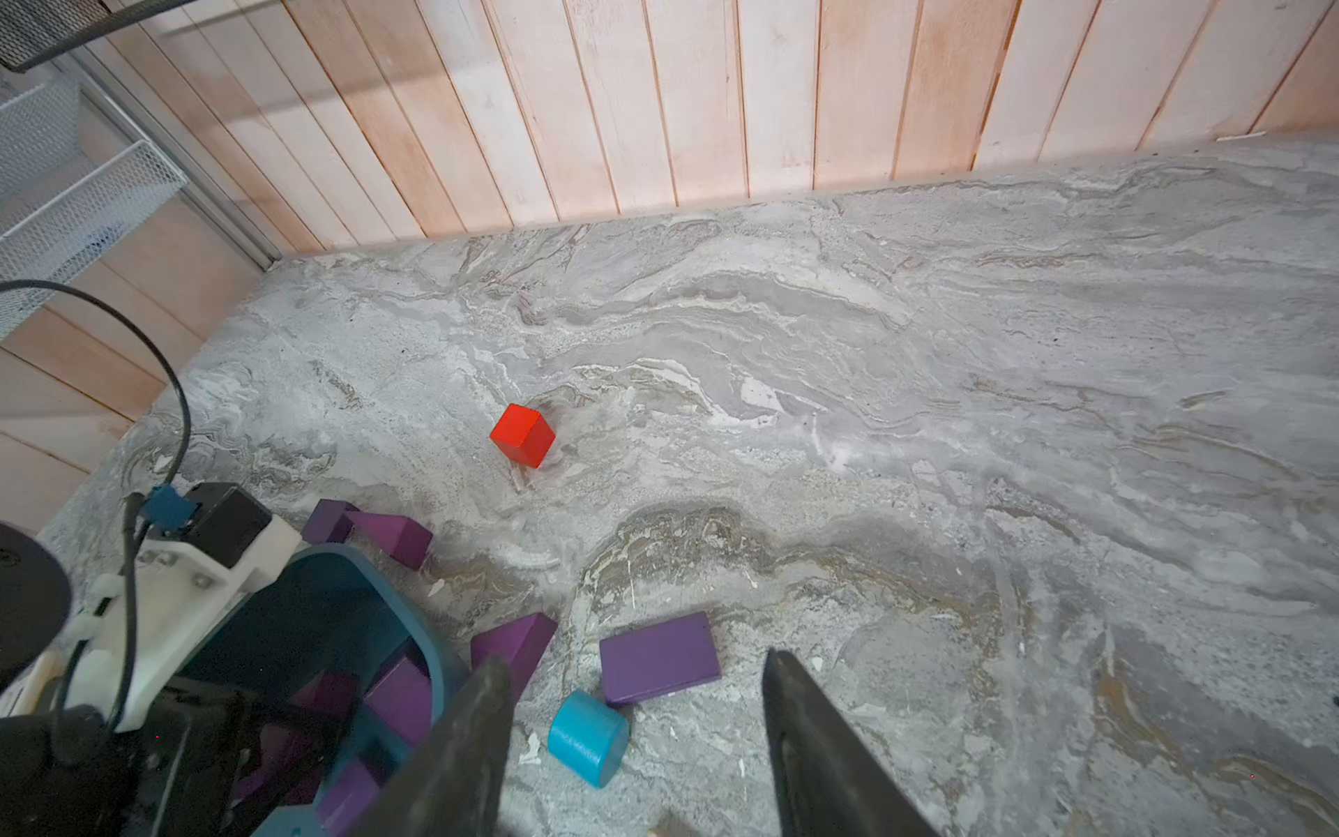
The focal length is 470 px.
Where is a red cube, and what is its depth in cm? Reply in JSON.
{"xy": [523, 434], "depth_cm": 33.4}
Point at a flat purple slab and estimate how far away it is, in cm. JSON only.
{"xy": [674, 652], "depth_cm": 24.4}
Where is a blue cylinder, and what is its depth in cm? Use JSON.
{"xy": [587, 734], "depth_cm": 22.1}
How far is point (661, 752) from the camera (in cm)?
23.4
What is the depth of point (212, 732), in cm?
19.1
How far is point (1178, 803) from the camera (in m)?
0.181
